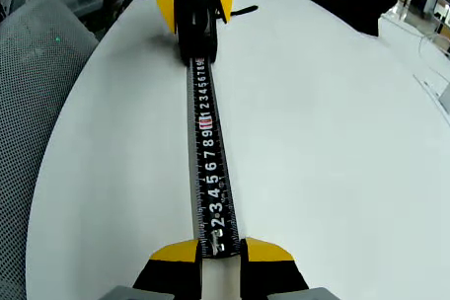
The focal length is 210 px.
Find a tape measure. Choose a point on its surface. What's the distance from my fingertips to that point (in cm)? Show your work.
Where the fingertips would meet: pixel (229, 232), depth ≈ 12.5 cm
Tape measure: pixel (218, 237), depth ≈ 11.5 cm
Forward = object depth - fingertip depth = 11.5 - 12.5 = -1.0 cm
Right of the fingertips ≈ -0.7 cm
Down from the fingertips ≈ -0.2 cm
Distance = sqrt(forward^2 + right^2 + down^2) = sqrt((-1.0)^2 + (-0.7)^2 + (-0.2)^2) = 1.2 cm
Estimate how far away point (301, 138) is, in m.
0.172
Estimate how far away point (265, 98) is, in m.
0.202
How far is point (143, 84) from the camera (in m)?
0.222
